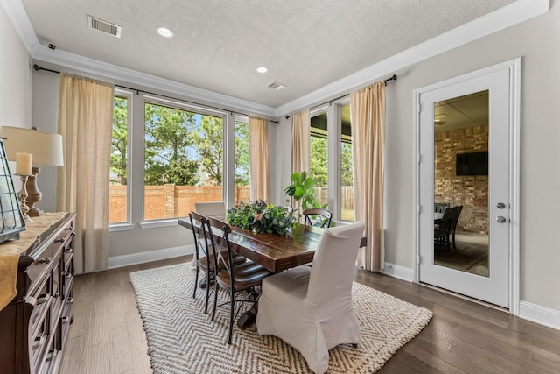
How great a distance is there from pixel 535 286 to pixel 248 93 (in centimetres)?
449

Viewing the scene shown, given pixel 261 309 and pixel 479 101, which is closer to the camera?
pixel 261 309

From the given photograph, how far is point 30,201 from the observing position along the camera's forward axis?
2.08 m

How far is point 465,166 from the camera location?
2.76 meters

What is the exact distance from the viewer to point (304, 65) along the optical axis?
3.48m

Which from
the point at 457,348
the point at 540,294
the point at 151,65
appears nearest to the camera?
the point at 457,348

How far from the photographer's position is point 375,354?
1820 mm

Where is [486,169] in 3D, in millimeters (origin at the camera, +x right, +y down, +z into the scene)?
(2138, -181, 2604)

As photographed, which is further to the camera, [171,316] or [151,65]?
[151,65]

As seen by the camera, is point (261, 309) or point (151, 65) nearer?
point (261, 309)

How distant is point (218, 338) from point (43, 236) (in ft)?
4.52

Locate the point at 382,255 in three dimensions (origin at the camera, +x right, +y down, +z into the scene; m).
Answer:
(1.40, 0.93, 3.43)

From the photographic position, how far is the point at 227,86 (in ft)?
13.8

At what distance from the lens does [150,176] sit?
4031mm

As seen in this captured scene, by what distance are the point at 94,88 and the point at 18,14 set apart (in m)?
1.05

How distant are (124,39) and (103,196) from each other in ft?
6.65

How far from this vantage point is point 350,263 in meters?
1.83

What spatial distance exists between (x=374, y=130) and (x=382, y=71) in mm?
799

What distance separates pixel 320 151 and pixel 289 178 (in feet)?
2.94

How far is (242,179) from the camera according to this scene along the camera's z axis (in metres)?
5.09

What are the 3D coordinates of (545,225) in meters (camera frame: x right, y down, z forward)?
(2.38, 0.34, 2.25)

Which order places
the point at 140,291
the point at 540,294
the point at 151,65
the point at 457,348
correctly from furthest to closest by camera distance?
the point at 151,65
the point at 140,291
the point at 540,294
the point at 457,348

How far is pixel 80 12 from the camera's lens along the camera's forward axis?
245 centimetres
